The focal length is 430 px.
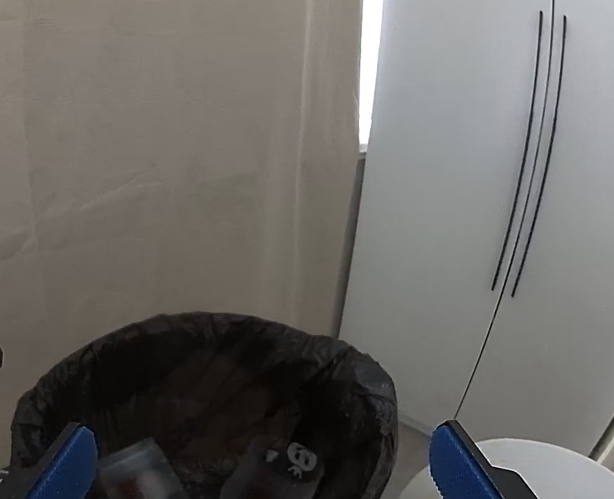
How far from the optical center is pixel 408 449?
1.357 metres

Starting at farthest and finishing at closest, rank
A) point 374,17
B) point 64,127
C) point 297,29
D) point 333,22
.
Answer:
point 374,17, point 333,22, point 297,29, point 64,127

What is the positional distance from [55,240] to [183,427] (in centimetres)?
35.5

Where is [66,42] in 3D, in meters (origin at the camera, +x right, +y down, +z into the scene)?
(-0.313, -0.298, 0.476)

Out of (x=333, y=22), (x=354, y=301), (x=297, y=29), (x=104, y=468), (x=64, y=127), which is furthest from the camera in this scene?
(x=354, y=301)

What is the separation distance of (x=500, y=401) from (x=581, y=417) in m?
0.280

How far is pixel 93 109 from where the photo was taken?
54.6 centimetres

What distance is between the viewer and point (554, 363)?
1086mm

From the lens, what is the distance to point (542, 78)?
0.927 m

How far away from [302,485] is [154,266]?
0.507 meters

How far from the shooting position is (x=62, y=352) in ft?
1.962

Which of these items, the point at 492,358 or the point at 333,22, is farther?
the point at 492,358

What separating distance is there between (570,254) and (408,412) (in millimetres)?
793

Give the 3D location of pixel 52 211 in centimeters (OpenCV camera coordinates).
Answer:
(-35.5, -6.4, 53.3)

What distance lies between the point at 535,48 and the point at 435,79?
302mm

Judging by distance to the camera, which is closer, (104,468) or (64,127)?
(104,468)

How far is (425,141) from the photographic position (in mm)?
1170

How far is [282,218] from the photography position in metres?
1.017

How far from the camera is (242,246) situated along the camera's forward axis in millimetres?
922

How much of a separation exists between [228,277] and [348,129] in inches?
22.26

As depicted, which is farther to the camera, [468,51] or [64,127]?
[468,51]

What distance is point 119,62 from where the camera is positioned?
55.8 centimetres

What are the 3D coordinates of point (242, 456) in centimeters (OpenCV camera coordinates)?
(-5.9, 19.6, 37.3)
